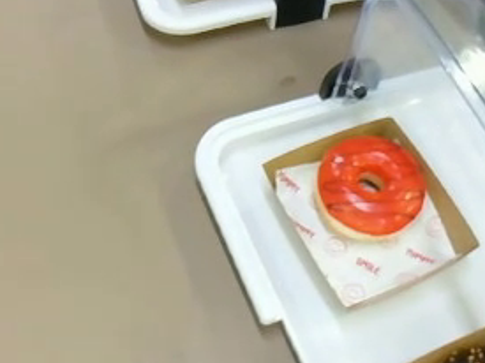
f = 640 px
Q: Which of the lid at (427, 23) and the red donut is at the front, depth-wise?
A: lid
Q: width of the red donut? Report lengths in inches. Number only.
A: 3.4
